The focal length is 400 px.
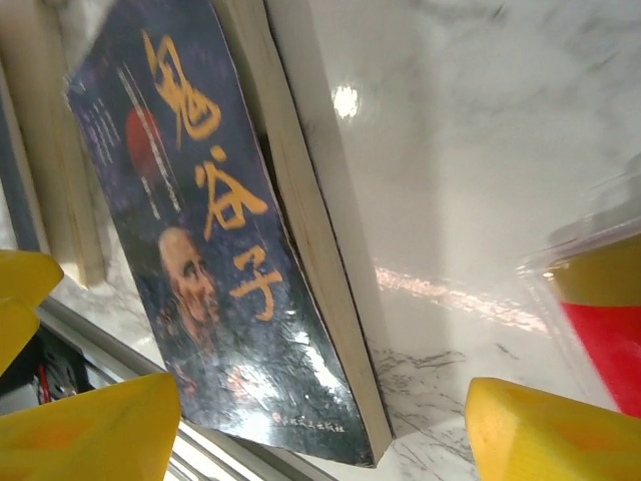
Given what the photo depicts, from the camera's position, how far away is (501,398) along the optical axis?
7.7cm

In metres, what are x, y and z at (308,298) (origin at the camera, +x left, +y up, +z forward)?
(0.004, -0.021, 0.150)

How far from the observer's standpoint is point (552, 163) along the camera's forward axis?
0.110 metres

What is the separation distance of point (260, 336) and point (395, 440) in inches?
2.92

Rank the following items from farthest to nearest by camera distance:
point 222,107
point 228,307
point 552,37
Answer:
1. point 228,307
2. point 222,107
3. point 552,37

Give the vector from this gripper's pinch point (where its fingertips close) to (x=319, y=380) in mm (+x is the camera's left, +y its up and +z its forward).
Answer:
(1, -20, 70)

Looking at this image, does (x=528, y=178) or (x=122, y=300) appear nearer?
(x=528, y=178)

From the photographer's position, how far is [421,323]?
0.147 meters

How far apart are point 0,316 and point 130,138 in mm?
98

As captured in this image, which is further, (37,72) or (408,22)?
(37,72)

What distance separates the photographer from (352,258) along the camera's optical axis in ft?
0.517

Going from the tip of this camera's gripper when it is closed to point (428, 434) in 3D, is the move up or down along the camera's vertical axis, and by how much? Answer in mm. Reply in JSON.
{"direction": "down", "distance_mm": 41}

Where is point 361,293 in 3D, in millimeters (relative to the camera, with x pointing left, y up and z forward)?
(-16, -20, 160)

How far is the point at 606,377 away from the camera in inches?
4.40

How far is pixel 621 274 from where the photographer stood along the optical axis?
0.332ft

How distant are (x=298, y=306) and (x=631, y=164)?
113 mm

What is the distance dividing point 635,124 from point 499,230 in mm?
43

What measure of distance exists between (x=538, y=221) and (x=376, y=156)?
56 mm

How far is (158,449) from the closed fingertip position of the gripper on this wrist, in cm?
3.7

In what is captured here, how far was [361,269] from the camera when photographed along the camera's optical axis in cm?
15.6

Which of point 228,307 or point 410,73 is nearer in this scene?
point 410,73

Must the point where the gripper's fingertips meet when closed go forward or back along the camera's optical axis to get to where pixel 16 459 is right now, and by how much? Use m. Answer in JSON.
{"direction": "back", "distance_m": 0.035}

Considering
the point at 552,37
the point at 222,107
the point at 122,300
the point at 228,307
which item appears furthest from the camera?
the point at 122,300

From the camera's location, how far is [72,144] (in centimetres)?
25.5

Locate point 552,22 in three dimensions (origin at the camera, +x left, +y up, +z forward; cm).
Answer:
(-6.0, 5.8, 10.2)

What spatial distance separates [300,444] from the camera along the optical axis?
0.181 m

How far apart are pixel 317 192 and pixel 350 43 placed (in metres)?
0.054
